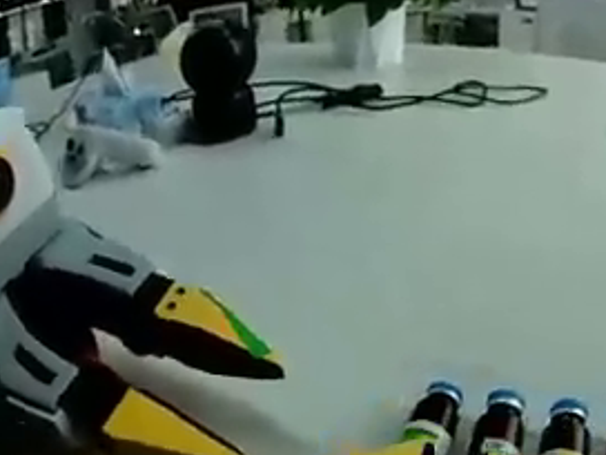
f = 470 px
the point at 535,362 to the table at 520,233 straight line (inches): 4.8
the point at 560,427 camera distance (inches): 5.4
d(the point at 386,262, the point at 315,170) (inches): 6.6
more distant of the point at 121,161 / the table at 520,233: point at 121,161
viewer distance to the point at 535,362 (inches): 7.4
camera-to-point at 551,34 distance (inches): 50.1
